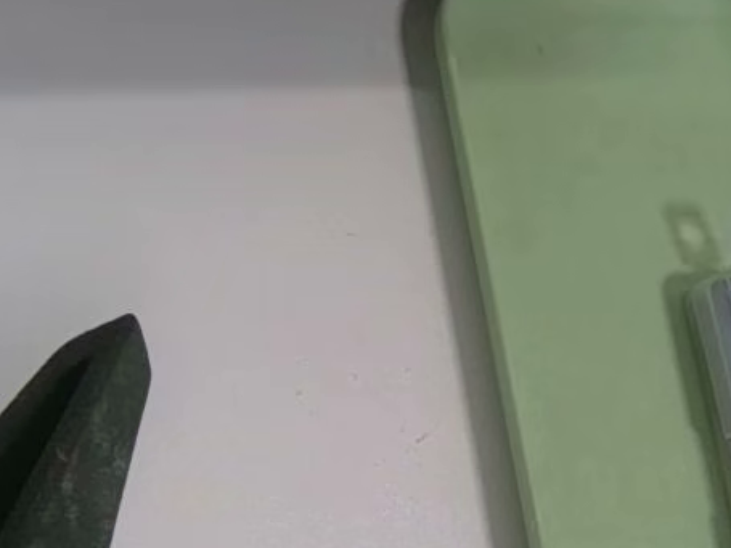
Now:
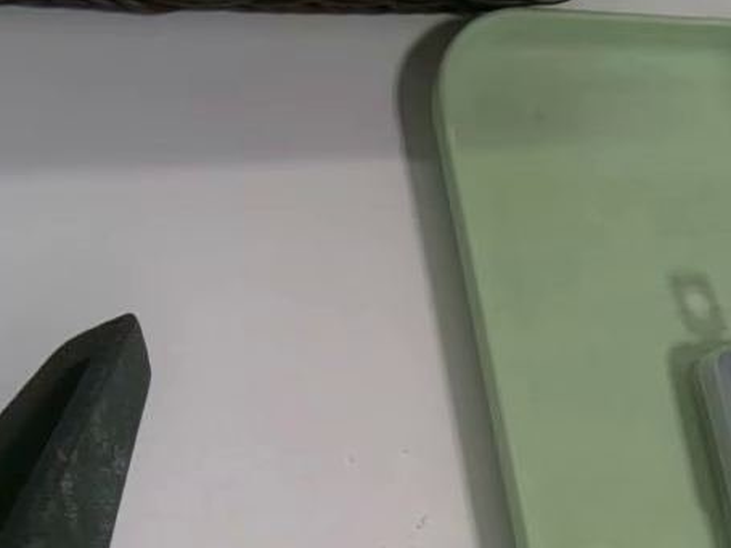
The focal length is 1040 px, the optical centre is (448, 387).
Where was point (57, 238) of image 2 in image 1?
[69, 157]
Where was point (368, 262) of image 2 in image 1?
[371, 187]
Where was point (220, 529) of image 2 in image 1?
[227, 438]
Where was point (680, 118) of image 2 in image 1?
[677, 55]
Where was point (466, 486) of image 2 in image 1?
[465, 403]
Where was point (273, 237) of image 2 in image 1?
[279, 160]
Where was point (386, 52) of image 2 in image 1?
out of view
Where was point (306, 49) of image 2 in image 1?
out of view
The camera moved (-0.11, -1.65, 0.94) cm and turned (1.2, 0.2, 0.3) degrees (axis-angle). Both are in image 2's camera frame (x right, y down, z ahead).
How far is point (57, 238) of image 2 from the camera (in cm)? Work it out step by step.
In image 1: (69, 157)
Lens distortion: small
Corrected for the turn = (69, 157) rotated by (-1.2, -0.2, -0.3) degrees = (65, 181)
Disparity in y = 181 - 238 = -57 px
Pixels from centre = 181 - 387 = -206 px
Depth = (focal length * move down - pixels from centre * move ahead) / disparity = (1040 * (-1.65) - (-206) * 0.94) / (-57) = (-1716 - (-193.64)) / (-57) = -1522.36 / (-57) = 26.7 cm
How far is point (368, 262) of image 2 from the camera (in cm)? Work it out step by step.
In image 1: (371, 187)
Lens distortion: small
Corrected for the turn = (371, 187) rotated by (-1.2, -0.2, -0.3) degrees = (367, 210)
Disparity in y = 210 - 262 = -52 px
Pixels from centre = 210 - 387 = -177 px
Depth = (focal length * move down - pixels from centre * move ahead) / disparity = (1040 * (-1.65) - (-177) * 0.94) / (-52) = (-1716 - (-166.38)) / (-52) = -1549.62 / (-52) = 29.8 cm
